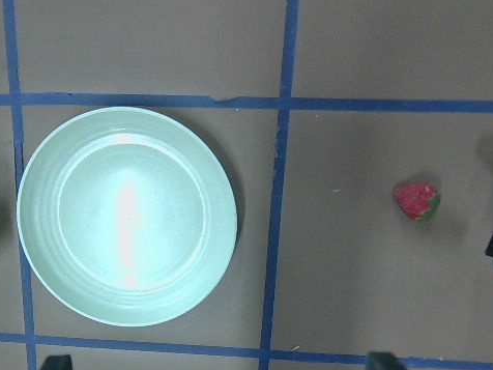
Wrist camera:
Prompt: If this image were spun half a turn, would the gripper appear left of the strawberry near (x=417, y=199)?
Response: no

Prompt: If the image were rotated 180 degrees, which side would the strawberry near (x=417, y=199) be on, right or left?
Response: left

